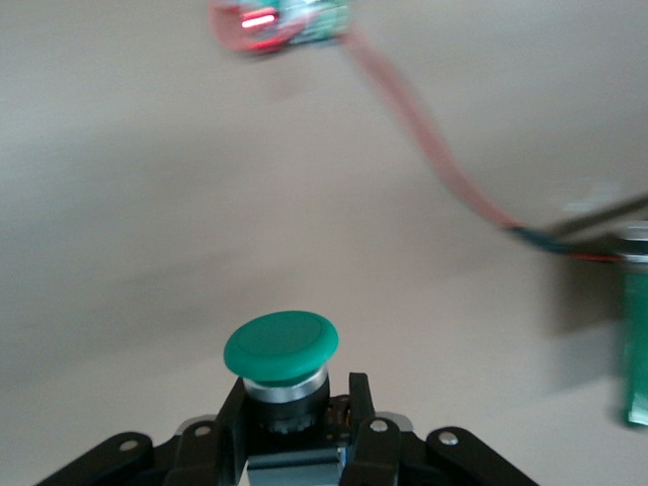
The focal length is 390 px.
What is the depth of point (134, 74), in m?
0.229
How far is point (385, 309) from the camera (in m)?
0.318
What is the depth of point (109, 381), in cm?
30.7
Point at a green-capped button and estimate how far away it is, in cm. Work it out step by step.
Location: (279, 346)
Edges: (225, 346), (336, 346)
Span in pixels = 336 - 225 = 111 px
Physical span ≈ 3.7 cm
Distance = focal length · physical span / span in pixels = 390 · 3.7 / 111 = 13.0 cm
